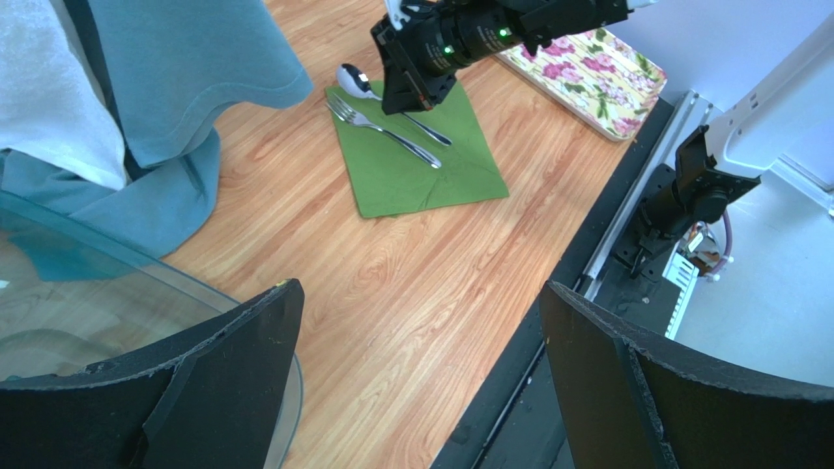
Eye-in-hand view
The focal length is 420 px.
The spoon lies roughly 17.5 in from the fingertips.
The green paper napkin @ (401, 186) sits 14.9 in from the gripper's fingertips.
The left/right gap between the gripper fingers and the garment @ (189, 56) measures 7.0 in to the left.
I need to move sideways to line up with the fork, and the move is 4.0 in to the left.
